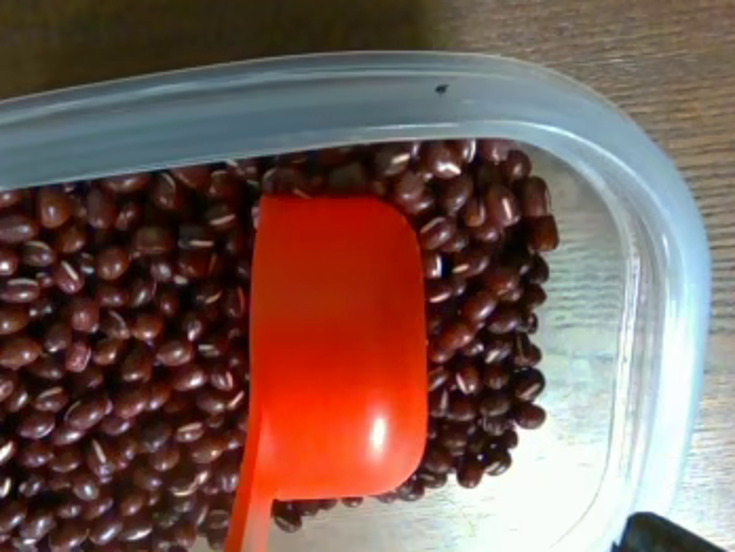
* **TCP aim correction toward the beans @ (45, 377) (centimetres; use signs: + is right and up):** (-5, 0)
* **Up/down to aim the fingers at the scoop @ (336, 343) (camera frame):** up
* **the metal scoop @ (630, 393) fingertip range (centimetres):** metal scoop not found
